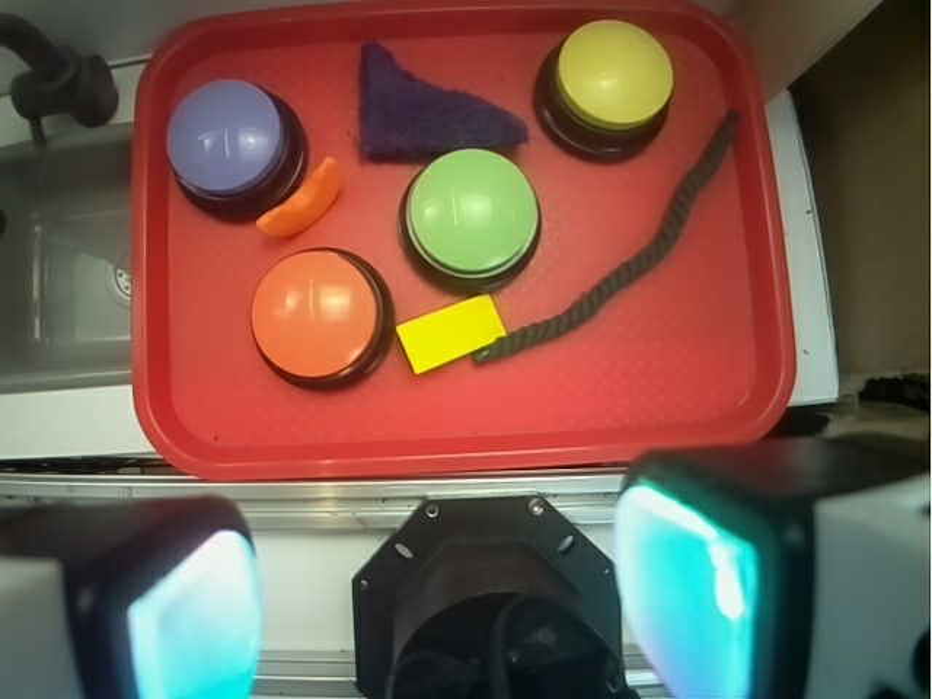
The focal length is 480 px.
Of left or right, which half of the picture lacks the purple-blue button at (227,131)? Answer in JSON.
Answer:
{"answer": "right"}
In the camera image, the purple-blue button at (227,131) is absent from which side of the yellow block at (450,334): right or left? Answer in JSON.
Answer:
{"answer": "right"}
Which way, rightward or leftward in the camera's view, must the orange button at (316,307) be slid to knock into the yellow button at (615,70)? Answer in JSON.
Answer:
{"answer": "rightward"}
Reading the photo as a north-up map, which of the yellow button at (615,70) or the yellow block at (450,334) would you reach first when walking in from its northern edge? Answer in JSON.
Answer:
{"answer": "the yellow button"}
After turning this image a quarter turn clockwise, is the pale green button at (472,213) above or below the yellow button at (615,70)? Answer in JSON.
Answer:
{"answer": "above"}
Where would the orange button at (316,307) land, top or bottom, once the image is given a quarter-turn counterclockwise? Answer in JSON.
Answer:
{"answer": "bottom"}
